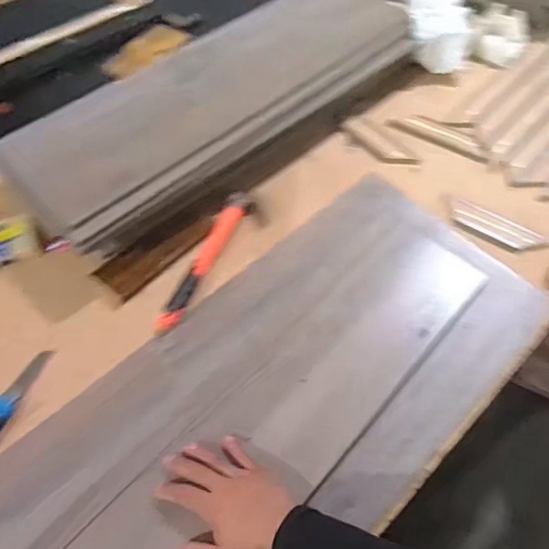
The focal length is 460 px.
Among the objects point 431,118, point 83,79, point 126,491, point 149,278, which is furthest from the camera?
point 83,79

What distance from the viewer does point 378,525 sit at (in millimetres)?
489

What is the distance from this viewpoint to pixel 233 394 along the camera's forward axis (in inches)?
22.76

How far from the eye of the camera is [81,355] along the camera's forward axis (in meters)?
0.652

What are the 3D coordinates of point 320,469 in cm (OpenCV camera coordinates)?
(5.7, 22.5, 51.1)

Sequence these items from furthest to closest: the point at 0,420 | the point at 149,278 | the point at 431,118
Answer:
the point at 431,118, the point at 149,278, the point at 0,420

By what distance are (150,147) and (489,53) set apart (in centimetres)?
67.8

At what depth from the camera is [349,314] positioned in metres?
0.621

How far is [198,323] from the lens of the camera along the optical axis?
655 mm

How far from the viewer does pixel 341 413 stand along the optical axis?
547 millimetres

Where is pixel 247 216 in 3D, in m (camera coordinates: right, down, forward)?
(-0.031, -0.086, 0.739)

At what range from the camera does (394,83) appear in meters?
0.873

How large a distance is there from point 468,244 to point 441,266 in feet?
0.225

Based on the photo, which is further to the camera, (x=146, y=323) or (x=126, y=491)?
(x=146, y=323)

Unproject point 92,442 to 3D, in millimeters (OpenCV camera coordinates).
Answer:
(-203, 200, 577)

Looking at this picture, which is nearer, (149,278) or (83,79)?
(149,278)

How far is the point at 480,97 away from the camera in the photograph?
84.0 cm

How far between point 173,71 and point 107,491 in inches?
22.35

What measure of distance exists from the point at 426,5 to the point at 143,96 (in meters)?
0.541

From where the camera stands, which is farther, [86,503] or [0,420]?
[0,420]

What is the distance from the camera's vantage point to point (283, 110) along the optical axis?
0.731 m

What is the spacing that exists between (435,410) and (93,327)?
18.30 inches

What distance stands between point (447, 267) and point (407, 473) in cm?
29.8
